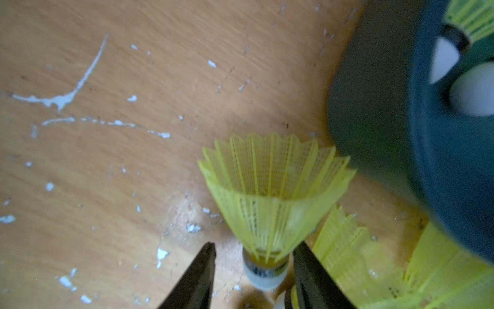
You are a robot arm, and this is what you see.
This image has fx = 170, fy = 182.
Query: Left or right: which way must the jaws travel to line up with the shuttlecock seen at column 450, row 49?
Result: Confirmed: right.
Query: The shuttlecock seen at column 450, row 49: still ahead of the fingertips after they advance 3 in in the direction they face? Answer yes or no.
Result: No
